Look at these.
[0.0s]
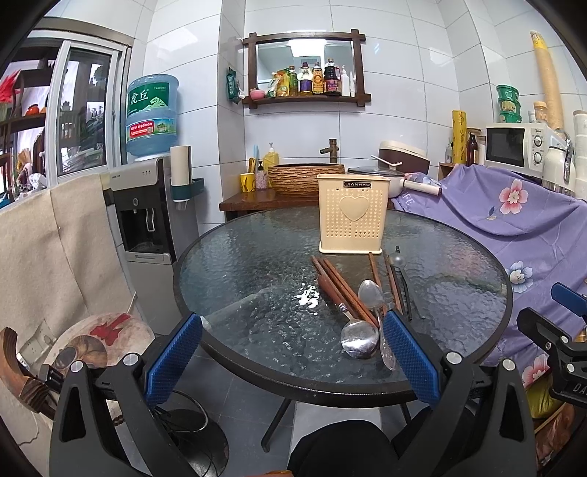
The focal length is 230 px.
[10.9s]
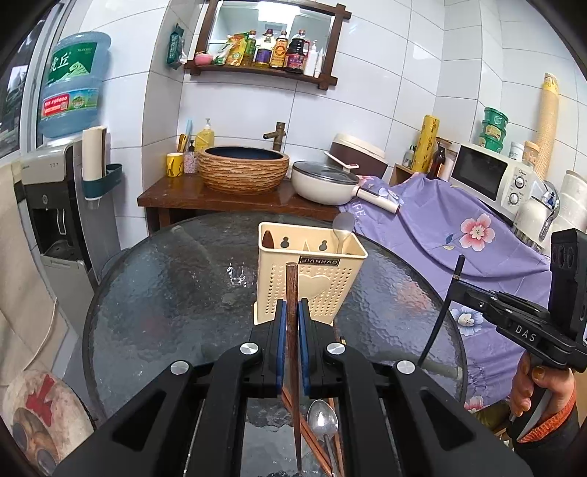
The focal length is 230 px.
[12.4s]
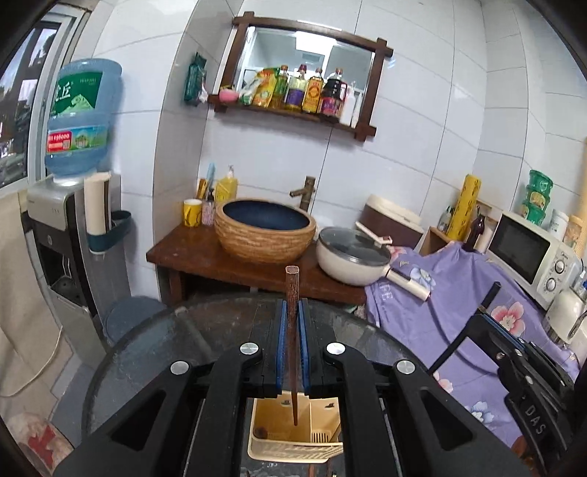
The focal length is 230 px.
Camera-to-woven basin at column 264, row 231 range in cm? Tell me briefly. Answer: 68.3 centimetres or so.
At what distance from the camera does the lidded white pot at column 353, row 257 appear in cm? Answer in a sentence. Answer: That's 70.4 centimetres.
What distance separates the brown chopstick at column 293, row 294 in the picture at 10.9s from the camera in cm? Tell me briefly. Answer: Estimated at 11.6 centimetres.
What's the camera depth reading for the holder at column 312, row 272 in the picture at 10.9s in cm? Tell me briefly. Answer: Estimated at 28.7 centimetres.
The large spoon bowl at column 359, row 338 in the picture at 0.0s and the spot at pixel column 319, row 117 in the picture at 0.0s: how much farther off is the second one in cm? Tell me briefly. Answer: Close to 100.5 centimetres.
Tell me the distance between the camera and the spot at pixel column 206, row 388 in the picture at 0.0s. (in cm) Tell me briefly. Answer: 82.0 centimetres.
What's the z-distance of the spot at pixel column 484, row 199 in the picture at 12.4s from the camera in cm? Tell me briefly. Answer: 88.7 centimetres.
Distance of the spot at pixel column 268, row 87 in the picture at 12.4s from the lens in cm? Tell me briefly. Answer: Somewhere near 79.6 centimetres.
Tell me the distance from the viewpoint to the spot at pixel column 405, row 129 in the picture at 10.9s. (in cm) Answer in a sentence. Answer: I'd say 115.5 centimetres.
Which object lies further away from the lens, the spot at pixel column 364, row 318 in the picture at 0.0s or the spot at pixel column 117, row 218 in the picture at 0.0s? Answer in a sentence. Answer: I'd go with the spot at pixel column 117, row 218 in the picture at 0.0s.
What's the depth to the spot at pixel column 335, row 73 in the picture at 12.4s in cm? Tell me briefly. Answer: Estimated at 76.2 centimetres.
